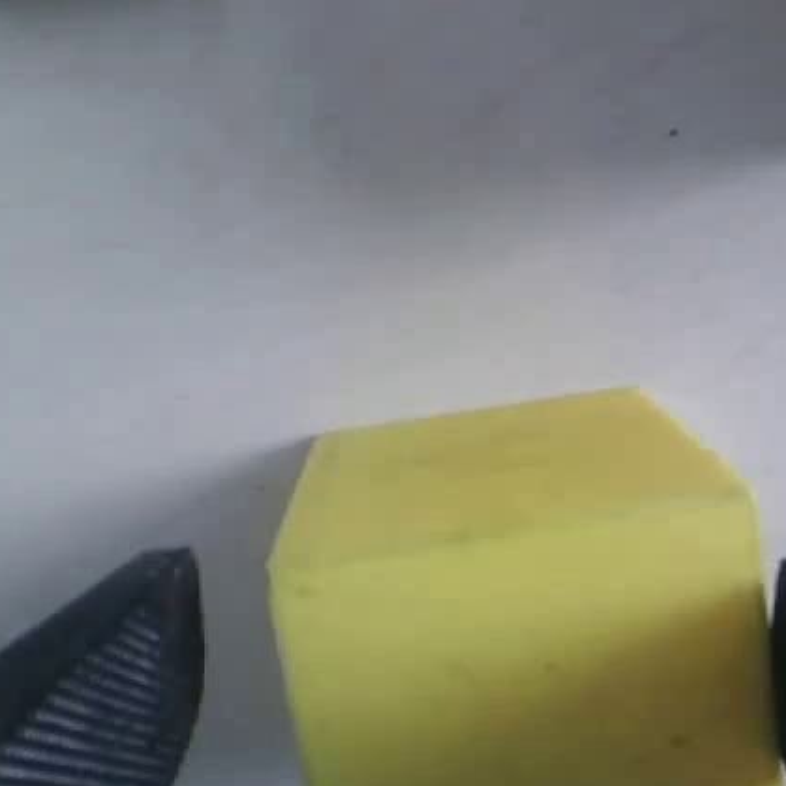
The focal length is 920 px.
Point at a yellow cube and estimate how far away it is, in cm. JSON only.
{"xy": [520, 604], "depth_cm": 10.9}
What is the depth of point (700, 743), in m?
0.113
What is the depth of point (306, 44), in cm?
15.6
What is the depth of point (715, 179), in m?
0.164
